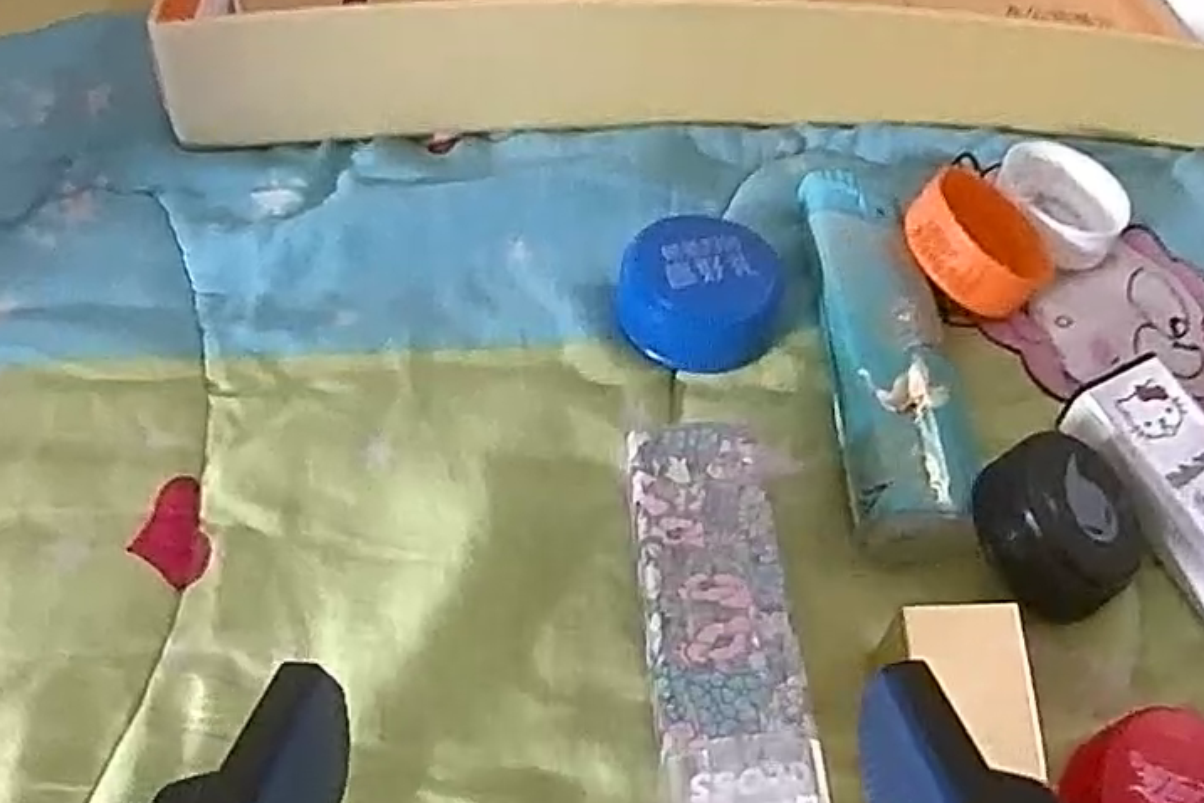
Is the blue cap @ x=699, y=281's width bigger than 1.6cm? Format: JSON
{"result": true}
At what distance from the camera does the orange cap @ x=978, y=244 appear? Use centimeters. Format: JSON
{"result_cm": 18.8}
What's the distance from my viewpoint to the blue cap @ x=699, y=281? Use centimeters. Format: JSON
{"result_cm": 17.7}
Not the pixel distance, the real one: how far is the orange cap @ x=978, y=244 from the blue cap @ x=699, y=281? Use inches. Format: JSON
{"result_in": 2.3}
